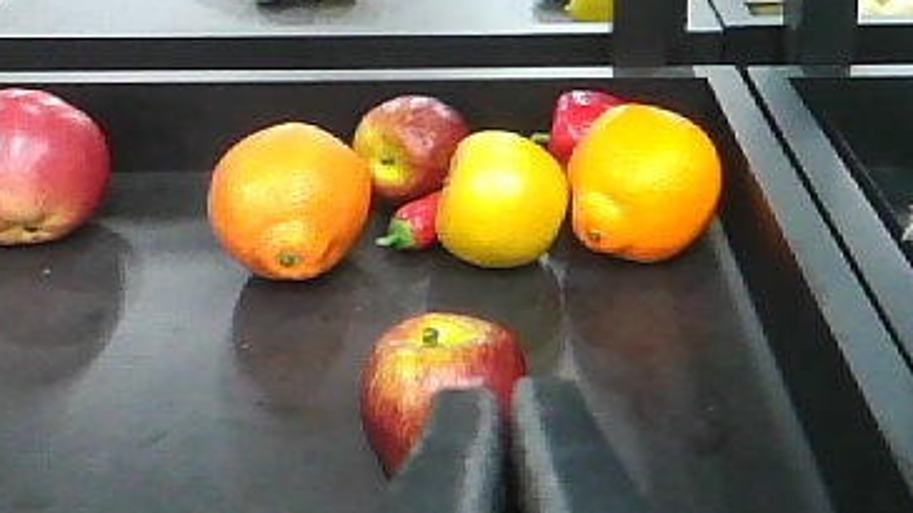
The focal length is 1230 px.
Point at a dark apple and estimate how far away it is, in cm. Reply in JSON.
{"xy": [441, 349], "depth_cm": 51.7}
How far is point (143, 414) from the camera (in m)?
0.608
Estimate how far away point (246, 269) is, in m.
0.750
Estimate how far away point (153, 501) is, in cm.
54.4
